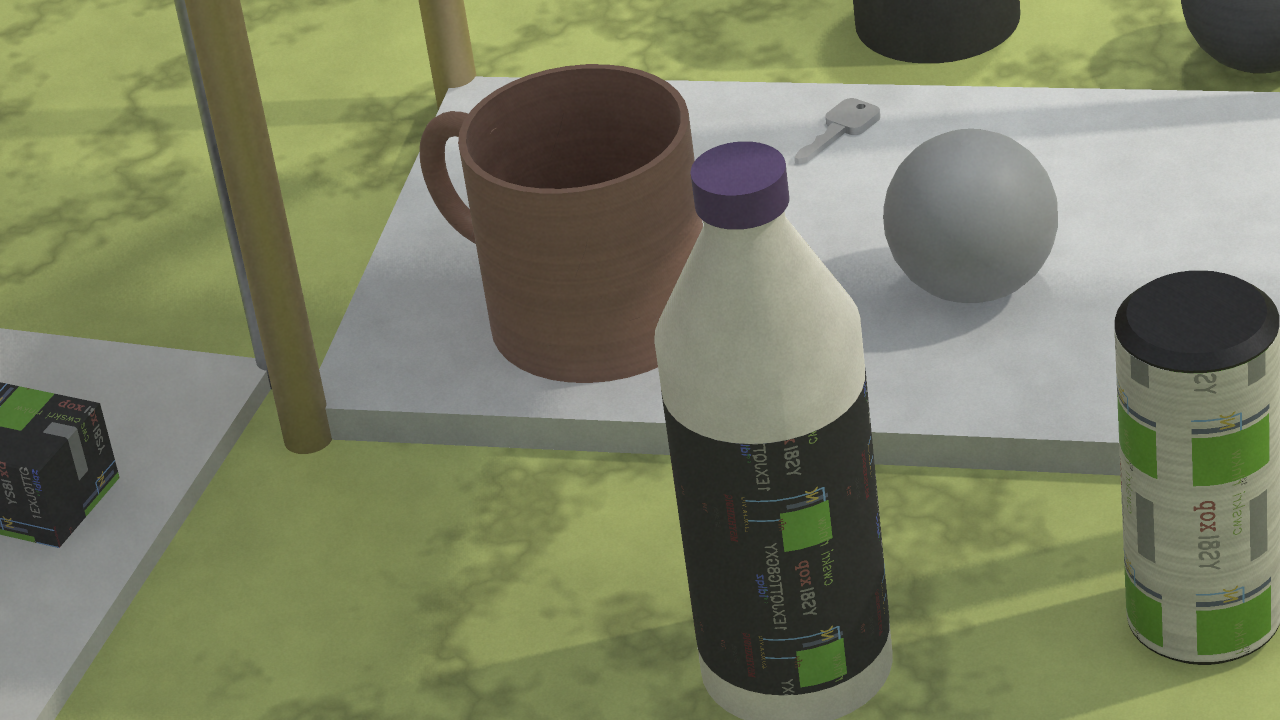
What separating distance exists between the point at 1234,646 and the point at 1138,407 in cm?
10.3

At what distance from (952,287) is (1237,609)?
7.89 inches

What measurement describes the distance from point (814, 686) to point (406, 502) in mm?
206

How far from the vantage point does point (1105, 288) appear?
1.347 meters

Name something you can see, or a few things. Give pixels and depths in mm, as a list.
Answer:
- mug (576,245): 1298 mm
- ball (970,216): 1304 mm

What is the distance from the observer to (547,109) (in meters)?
1.360

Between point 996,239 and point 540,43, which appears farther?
point 540,43

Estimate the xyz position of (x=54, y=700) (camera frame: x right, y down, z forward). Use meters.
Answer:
(-0.207, 0.121, 1.240)

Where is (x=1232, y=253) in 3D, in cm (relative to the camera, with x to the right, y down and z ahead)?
(23.0, -4.1, 135.6)

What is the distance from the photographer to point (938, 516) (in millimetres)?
1274

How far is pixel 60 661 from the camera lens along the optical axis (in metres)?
1.252

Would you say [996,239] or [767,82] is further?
[767,82]

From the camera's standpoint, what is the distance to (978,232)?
4.282 feet

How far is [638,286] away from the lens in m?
1.315

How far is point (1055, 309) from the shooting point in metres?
1.340

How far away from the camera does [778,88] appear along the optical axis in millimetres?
1487

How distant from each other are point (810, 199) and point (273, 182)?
24.7cm

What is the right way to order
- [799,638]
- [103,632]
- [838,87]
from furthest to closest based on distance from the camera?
[838,87]
[103,632]
[799,638]
